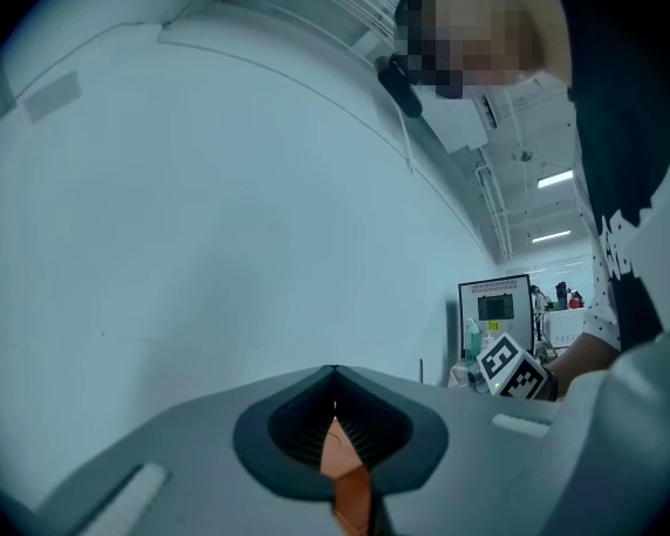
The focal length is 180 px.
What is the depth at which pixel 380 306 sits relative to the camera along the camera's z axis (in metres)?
0.643

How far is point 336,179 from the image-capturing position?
25.38 inches

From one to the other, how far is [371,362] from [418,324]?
14.43 inches

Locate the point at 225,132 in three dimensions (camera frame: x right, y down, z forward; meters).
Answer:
(-0.321, -0.407, 0.407)

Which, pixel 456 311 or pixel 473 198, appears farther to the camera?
pixel 473 198

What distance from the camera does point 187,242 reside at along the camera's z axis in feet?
1.042

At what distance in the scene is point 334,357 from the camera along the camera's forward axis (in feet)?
1.561

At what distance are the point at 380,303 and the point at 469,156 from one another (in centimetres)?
320.8

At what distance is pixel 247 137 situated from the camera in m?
0.451

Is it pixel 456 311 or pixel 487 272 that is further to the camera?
pixel 487 272

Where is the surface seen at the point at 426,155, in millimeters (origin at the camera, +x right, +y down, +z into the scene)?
(1016, -1268, 1675)

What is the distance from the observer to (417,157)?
138.4cm

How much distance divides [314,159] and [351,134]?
391 mm

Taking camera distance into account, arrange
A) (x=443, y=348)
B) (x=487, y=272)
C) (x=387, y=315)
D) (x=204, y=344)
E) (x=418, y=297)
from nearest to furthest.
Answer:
(x=204, y=344) < (x=387, y=315) < (x=418, y=297) < (x=443, y=348) < (x=487, y=272)

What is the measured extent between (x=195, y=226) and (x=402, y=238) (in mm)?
824

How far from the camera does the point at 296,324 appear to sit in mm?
434

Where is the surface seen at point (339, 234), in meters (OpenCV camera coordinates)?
(0.014, -0.113, 0.590)

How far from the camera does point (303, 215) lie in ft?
1.703

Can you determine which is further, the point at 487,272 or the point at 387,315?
the point at 487,272

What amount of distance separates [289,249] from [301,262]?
0.048 metres

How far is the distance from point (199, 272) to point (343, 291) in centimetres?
39.5

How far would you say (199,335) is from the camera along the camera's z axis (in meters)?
0.296

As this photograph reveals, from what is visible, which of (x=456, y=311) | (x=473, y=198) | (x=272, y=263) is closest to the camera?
(x=272, y=263)
